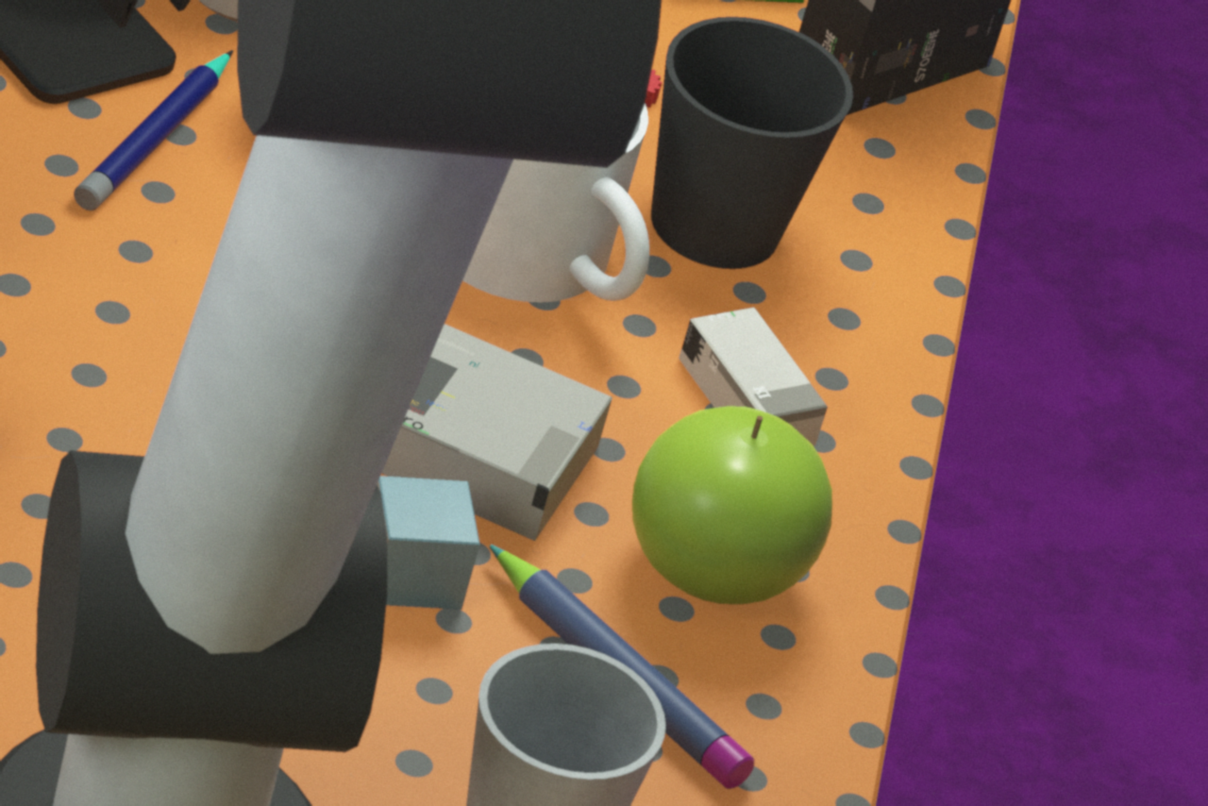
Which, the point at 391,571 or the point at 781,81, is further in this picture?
the point at 781,81

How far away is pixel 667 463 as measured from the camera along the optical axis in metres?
2.181

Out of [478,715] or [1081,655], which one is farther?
[1081,655]

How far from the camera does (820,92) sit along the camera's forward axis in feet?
7.790

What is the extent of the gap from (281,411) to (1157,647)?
6.582 feet

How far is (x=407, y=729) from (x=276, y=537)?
316 mm

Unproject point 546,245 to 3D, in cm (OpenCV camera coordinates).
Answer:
(-2.4, -6.6, 231.4)

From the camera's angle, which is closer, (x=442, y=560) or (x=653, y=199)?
(x=442, y=560)

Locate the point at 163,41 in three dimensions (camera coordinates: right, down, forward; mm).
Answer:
(-190, -156, 2400)

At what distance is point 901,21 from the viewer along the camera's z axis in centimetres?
246.0

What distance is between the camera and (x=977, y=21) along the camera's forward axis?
98.47 inches

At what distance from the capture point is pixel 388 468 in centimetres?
222.7

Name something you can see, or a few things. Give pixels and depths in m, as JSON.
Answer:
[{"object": "marker", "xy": [607, 641], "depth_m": 2.162}, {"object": "block", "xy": [428, 541], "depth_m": 2.152}]

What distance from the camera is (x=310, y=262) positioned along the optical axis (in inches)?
66.38

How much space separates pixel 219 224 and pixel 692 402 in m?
0.213

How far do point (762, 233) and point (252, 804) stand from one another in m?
0.496

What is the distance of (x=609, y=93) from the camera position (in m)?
1.592

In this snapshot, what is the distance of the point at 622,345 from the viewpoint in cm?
232.5
